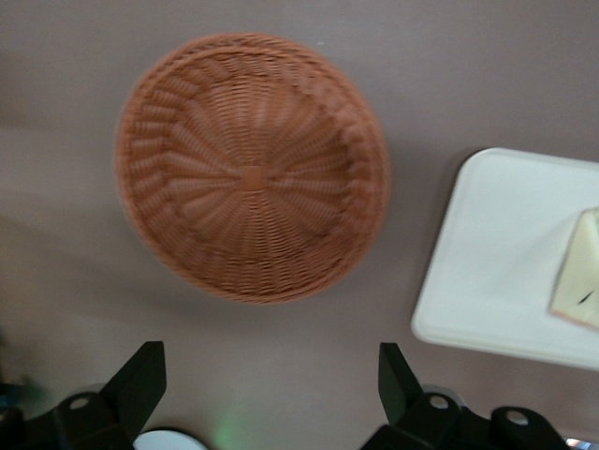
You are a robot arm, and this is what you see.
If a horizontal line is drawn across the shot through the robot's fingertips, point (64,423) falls below it.
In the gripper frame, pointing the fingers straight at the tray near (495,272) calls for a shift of 25.8 cm right and 5.0 cm down.
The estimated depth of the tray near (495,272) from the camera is 45.6 cm.
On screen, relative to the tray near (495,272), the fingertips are lower.
